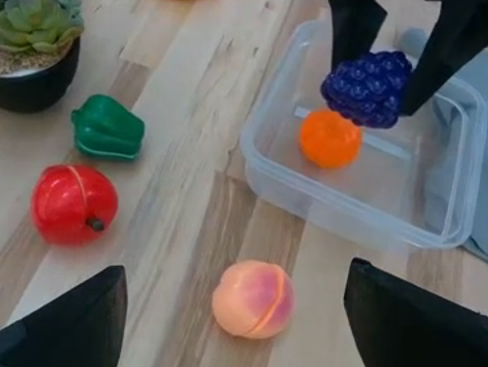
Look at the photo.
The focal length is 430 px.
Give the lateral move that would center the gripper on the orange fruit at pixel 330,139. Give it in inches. 4 to the right
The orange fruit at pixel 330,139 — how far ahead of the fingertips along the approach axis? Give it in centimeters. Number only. 26
